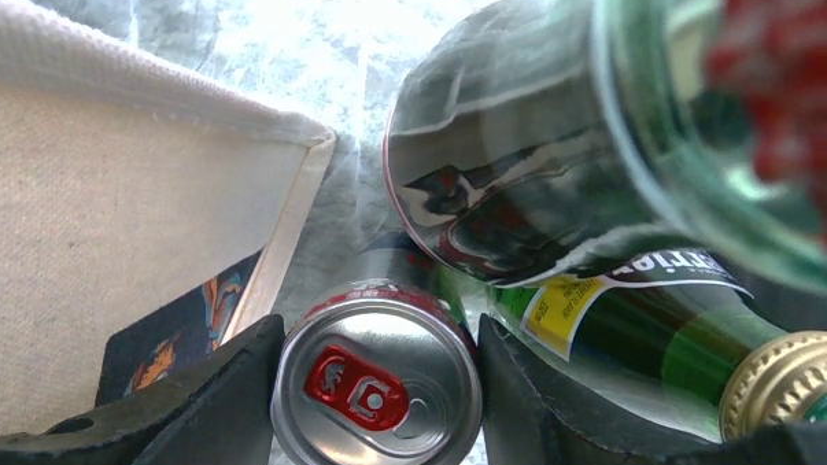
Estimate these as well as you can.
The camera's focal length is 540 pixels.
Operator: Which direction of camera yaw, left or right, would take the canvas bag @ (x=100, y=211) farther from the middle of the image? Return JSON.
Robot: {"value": "right"}
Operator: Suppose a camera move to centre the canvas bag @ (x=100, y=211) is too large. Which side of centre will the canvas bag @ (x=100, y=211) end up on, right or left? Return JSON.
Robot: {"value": "right"}
